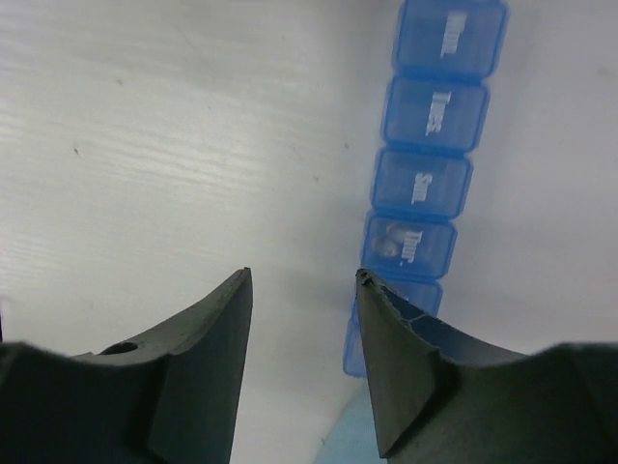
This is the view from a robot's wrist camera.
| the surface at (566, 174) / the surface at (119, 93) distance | 8 inches |
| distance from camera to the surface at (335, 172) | 7 inches |
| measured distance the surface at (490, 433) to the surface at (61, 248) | 8 inches |
